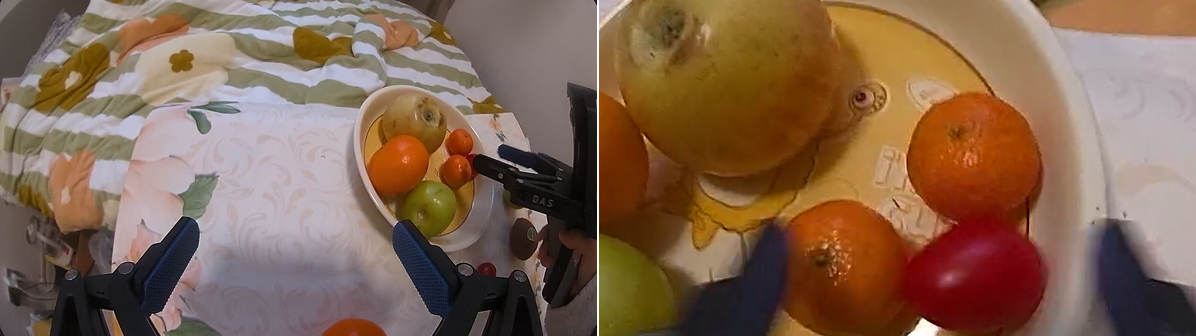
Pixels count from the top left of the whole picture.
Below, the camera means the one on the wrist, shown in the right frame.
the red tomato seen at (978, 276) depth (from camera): 132 mm.
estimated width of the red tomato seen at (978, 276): 33 mm.
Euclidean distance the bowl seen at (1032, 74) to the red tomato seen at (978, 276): 61 mm.
